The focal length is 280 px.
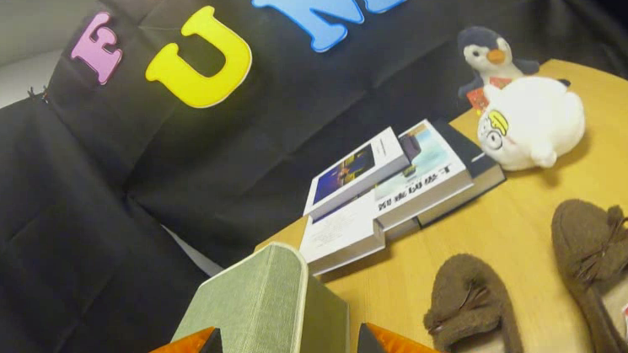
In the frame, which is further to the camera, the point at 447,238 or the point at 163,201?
the point at 163,201

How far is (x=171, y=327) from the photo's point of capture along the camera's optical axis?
760 mm

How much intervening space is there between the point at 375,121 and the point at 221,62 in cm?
47.4

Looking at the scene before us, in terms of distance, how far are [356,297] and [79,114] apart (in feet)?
4.105

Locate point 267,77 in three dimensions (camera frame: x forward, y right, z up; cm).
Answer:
(72.1, -12.0, 32.3)

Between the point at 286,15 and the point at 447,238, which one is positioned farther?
the point at 286,15

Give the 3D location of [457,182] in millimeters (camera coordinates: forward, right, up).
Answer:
(359, 204, -2)

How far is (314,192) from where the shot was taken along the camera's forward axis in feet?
2.003

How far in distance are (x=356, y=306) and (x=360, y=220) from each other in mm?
155

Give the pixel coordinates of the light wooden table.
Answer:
(620, 161)

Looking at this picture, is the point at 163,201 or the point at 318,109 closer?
the point at 318,109

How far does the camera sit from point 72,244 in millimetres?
664

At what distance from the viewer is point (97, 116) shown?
0.827 metres

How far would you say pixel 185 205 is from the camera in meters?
0.967

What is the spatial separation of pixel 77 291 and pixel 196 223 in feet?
1.843

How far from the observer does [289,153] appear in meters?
0.826

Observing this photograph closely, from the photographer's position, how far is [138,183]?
3.148 feet

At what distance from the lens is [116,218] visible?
86.9 cm
